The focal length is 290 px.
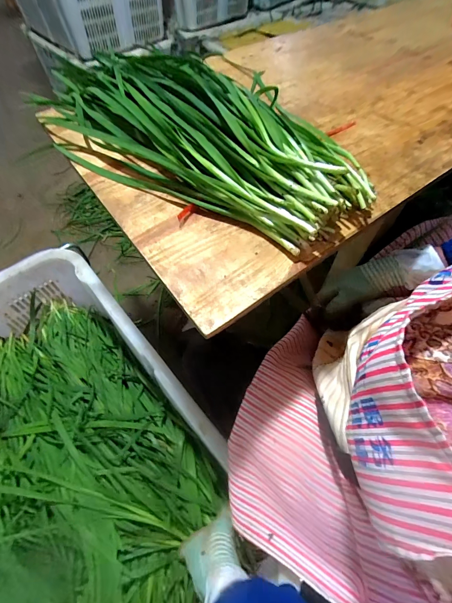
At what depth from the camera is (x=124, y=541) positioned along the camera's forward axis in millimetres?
432

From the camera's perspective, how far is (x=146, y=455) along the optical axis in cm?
48.0

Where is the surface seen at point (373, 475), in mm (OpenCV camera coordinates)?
(97, 114, 195)

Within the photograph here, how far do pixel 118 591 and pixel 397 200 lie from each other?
0.619 meters

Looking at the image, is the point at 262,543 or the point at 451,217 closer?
the point at 262,543

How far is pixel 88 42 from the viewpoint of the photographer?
1092 mm

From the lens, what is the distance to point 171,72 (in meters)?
0.369

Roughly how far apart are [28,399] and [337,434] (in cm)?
53.9

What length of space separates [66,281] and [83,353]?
0.547 ft

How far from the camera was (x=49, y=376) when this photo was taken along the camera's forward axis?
1.888 ft

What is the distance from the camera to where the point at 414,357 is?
0.195m

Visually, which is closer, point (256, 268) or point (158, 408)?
point (256, 268)

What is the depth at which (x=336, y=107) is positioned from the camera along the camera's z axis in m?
0.431

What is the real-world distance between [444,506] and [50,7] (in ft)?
5.656

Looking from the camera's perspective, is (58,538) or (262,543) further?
(58,538)

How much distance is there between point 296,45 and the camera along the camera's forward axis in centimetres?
55.6

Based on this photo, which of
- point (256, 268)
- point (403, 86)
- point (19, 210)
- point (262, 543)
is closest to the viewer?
point (256, 268)

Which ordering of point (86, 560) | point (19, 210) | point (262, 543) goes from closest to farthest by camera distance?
point (262, 543), point (86, 560), point (19, 210)

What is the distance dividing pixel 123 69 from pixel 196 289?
343 millimetres

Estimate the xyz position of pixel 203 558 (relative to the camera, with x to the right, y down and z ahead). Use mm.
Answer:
(-28, 306, 355)

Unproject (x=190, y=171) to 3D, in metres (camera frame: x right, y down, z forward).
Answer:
(-0.037, -0.137, 0.305)

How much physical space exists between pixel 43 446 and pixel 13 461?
0.147 ft

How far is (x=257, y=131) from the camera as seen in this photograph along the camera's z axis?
285mm
